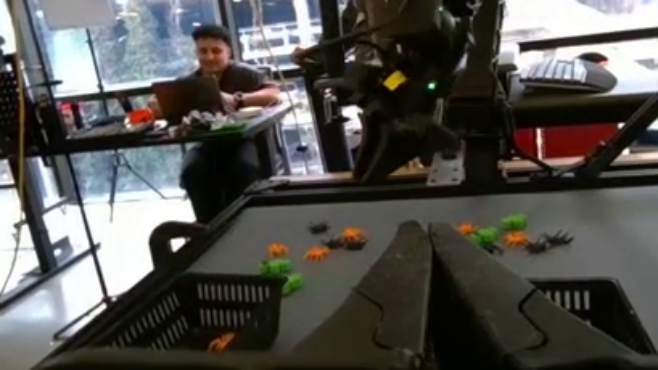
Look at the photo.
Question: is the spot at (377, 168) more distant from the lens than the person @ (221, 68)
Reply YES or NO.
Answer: NO

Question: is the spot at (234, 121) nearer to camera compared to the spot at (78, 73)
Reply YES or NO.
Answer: YES

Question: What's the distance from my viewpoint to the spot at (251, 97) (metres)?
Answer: Approx. 2.65 m

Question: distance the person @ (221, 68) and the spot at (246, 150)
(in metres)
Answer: Approx. 0.46 m

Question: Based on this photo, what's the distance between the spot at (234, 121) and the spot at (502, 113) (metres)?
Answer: Approx. 1.73 m

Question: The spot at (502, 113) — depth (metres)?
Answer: Approx. 0.71 m

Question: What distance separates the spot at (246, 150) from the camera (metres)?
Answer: Approx. 2.60 m

